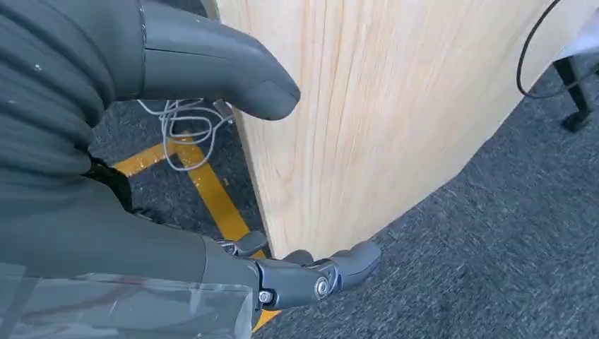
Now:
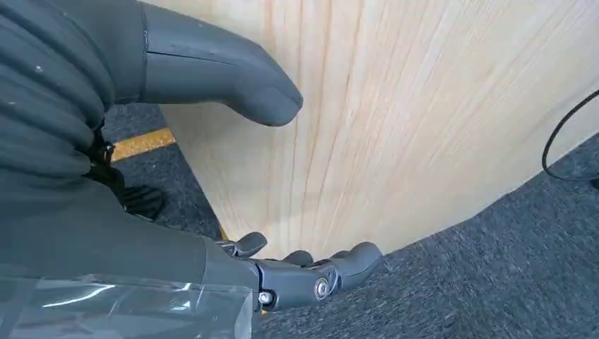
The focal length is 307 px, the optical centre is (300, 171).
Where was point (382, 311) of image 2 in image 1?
[398, 277]
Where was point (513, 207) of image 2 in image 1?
[491, 157]
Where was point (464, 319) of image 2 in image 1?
[474, 267]
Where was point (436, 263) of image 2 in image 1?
[437, 222]
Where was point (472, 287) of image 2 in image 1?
[474, 236]
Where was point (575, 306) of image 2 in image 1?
[566, 232]
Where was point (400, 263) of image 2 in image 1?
[403, 228]
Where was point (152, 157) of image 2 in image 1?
[137, 180]
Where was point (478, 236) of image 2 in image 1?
[468, 190]
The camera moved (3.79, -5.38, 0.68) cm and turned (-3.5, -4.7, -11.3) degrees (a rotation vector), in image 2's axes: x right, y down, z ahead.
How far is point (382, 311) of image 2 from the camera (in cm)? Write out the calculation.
In image 1: (398, 277)
Lens distortion: small
Without the rotation = (398, 277) rotated by (3.5, 4.7, 11.3) degrees = (403, 279)
Disparity in y = 279 − 311 = -32 px
Pixels from centre = 279 − 171 = 108 px
Depth = (focal length × move down − pixels from centre × move ahead) / disparity = (307 × (-5.38) − 108 × 0.68) / (-32) = (-1651.66 − 73.44) / (-32) = -1725.1 / (-32) = 53.9 cm
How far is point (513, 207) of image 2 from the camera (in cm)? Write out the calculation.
In image 1: (491, 157)
Lens distortion: small
Without the rotation = (491, 157) rotated by (3.5, 4.7, 11.3) degrees = (529, 179)
Disparity in y = 179 − 207 = -28 px
Pixels from centre = 179 − 171 = 8 px
Depth = (focal length × move down − pixels from centre × move ahead) / disparity = (307 × (-5.38) − 8 × 0.68) / (-28) = (-1651.66 − 5.44) / (-28) = -1657.1 / (-28) = 59.2 cm
